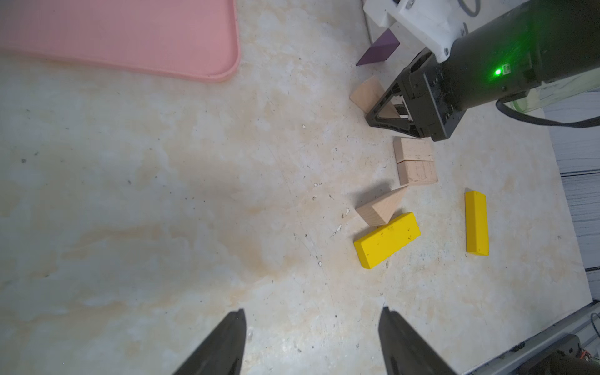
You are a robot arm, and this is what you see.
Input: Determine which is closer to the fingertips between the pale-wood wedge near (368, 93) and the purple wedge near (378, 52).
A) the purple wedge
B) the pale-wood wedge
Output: B
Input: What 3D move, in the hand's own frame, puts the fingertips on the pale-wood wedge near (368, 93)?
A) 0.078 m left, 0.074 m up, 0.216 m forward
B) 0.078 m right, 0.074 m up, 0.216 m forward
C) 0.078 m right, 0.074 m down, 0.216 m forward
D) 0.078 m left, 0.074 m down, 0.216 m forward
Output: B
